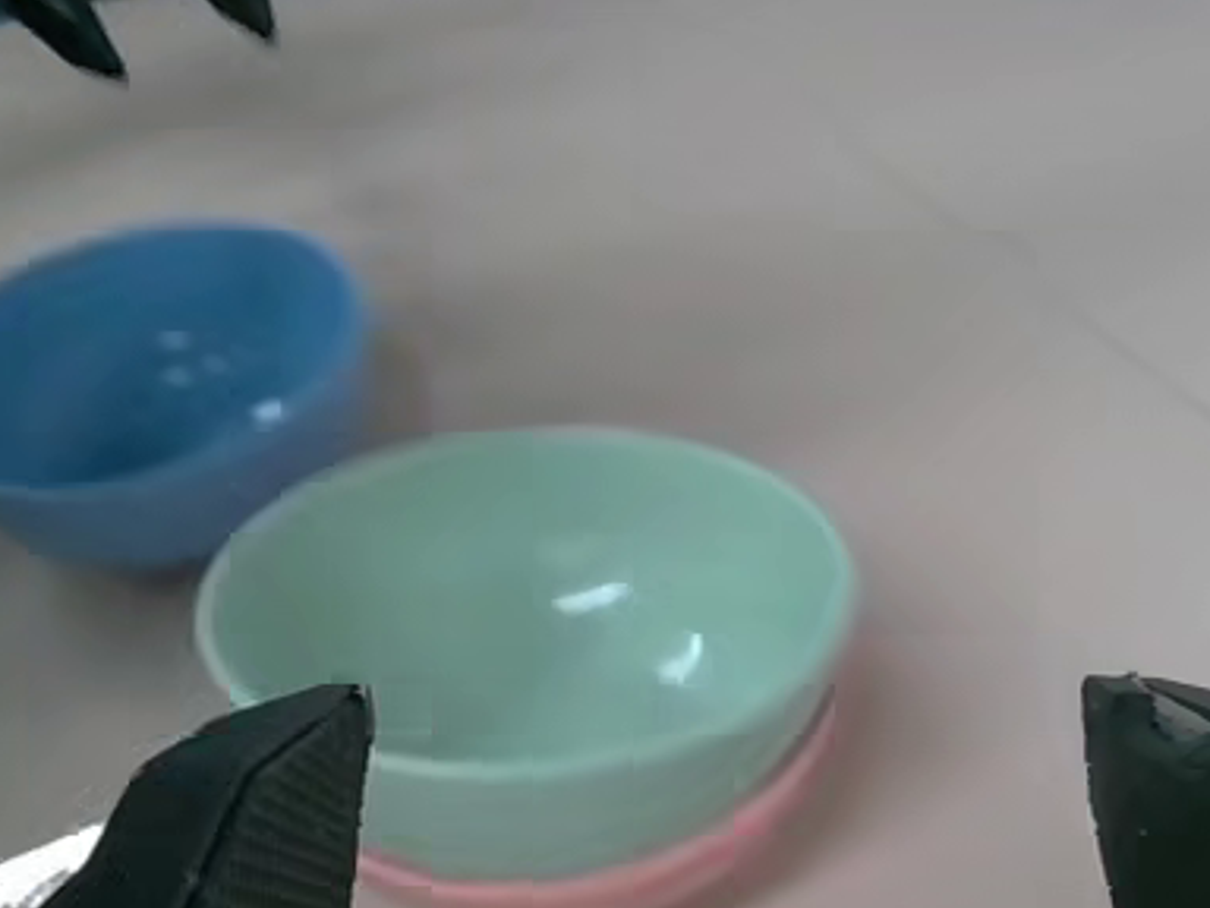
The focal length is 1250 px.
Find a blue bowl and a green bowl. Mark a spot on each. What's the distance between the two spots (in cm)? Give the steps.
Blue bowl: at (124, 395), depth ≈ 38.9 cm
Green bowl: at (593, 622), depth ≈ 32.7 cm
Offset in the image plane ≈ 16.4 cm
Depth offset = 38.9 - 32.7 = 6.2 cm
Straight-line distance = √(offset in the image plane² + depth offset²) = √(16.4² + 6.2²) = 17.5 cm
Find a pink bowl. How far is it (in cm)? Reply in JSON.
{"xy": [603, 906], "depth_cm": 24.9}
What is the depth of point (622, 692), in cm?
31.6
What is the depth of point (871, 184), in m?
0.496
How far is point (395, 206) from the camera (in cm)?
50.5
